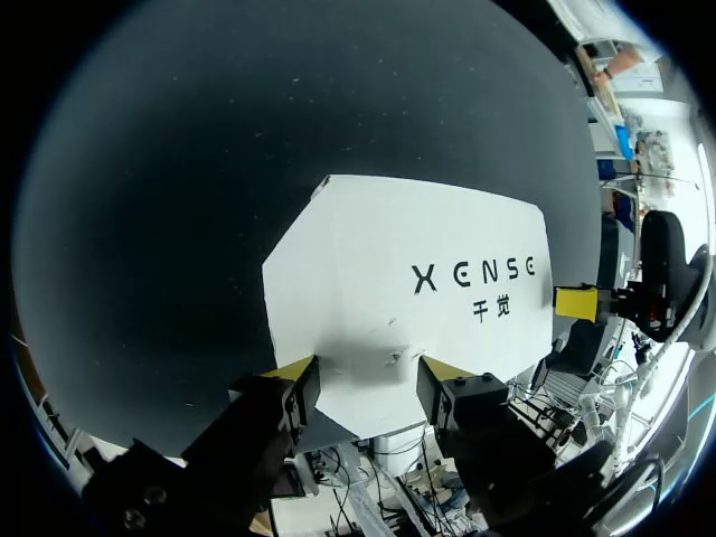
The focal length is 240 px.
Would you say the surface at (337,354) sits under 2 inches away from the camera? Reply YES or NO. Answer: NO.
is the box at (414,302) further away than 10 inches from cam
Reply YES or NO. Answer: NO.
Range to the surface at (539,229) in inches? Answer: The surface at (539,229) sits about 7.2 inches away.
Give me the range from the camera to the surface at (370,204). Report lengths in inches. Answer: 4.8 inches.
Work out how far the surface at (330,186) is from the camera's viewpoint. Report lengths in inches. Answer: It's roughly 4.5 inches from the lens.
Give me the depth of the surface at (300,192). Report lengths in inches. Answer: It's roughly 5.5 inches from the lens.
What is the distance between the camera and the surface at (483,129) in inches? Answer: The depth is 7.2 inches.
what is distance between the surface at (539,229) and the surface at (483,129)
Report lengths in inches. Answer: I'd say 4.5 inches.
